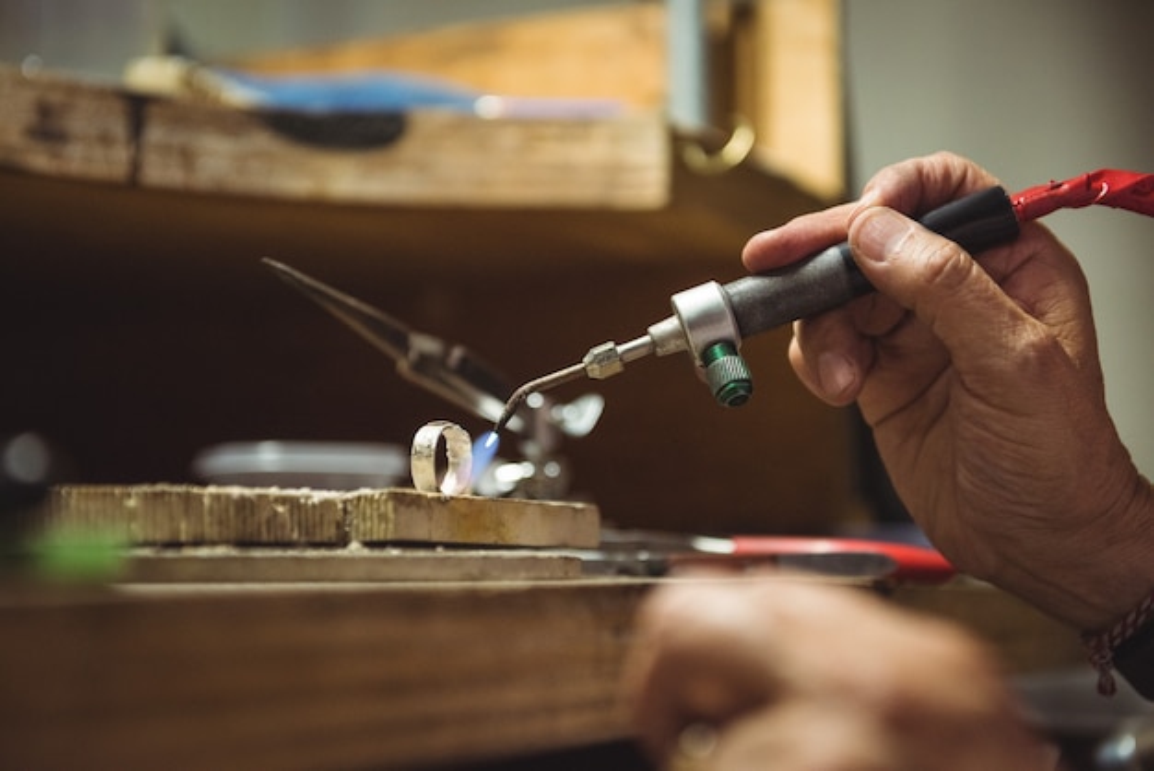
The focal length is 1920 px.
**Of the metal tool on bench at column 764, row 554 and the wooden plank at column 316, row 519, which lies nearer to the camera?**
The wooden plank is nearer.

**How much jaw opening does the silver ring at column 430, row 458 require?**
About 0.8 inches, judging by the image.

**Between the silver ring at column 430, row 458 and the metal torch nozzle at column 585, row 367, how far is it?**
It's about 2.5 inches.

**Checking: how far is the metal torch nozzle at column 585, row 367 from my camera right now?**
22.7 inches.

**Tell me the distance between the wooden plank at column 316, row 519 and the metal tool on bench at column 764, row 554.**
My estimate is 7.3 inches.

